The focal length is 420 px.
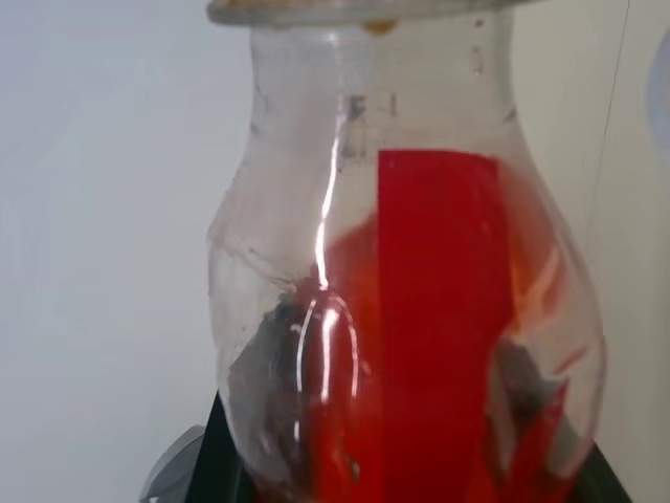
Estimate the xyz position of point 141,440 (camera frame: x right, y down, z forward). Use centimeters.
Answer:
(-22.3, 21.8, 47.2)

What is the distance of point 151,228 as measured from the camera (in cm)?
47.7

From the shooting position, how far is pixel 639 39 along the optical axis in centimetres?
27.1

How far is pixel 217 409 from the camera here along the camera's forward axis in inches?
2.50

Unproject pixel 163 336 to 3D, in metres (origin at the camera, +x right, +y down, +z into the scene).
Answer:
(-0.206, 0.102, 0.495)

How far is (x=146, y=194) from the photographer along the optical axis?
1.536 ft

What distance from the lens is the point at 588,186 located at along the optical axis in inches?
10.27

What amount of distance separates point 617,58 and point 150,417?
55.8 cm

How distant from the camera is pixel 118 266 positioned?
0.479m

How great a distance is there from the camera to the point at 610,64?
0.281 meters

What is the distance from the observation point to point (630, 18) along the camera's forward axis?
28.2 cm

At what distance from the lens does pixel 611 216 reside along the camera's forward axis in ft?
0.795

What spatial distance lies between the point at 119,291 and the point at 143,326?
0.049m

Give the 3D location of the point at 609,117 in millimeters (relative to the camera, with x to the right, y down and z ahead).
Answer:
(177, -87, 267)
